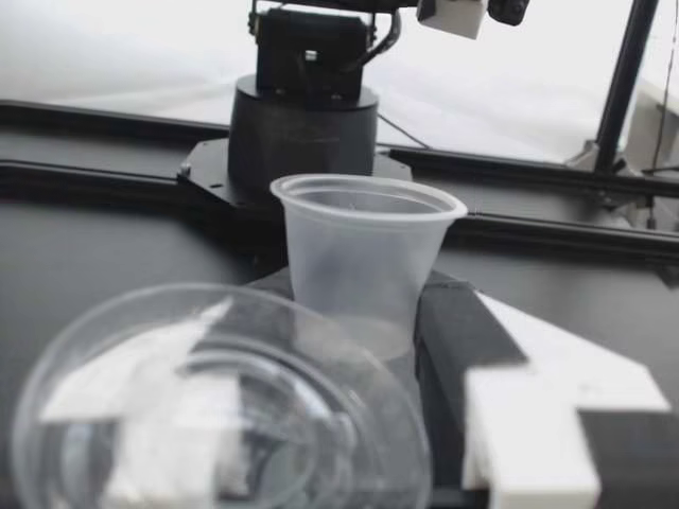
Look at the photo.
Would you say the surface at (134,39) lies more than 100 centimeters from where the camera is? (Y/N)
N
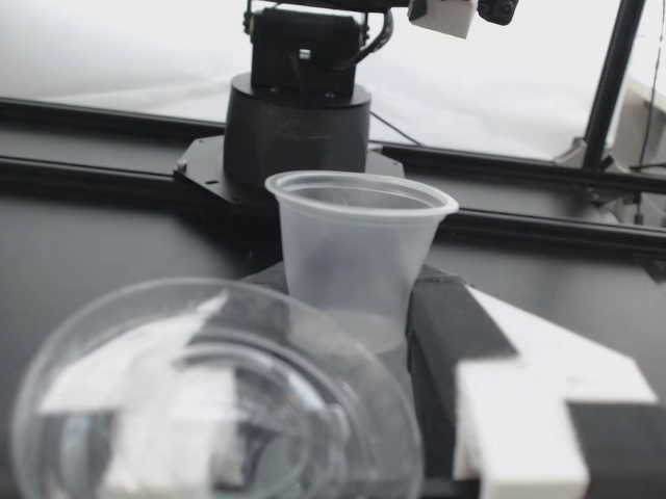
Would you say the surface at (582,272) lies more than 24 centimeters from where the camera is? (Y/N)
Y
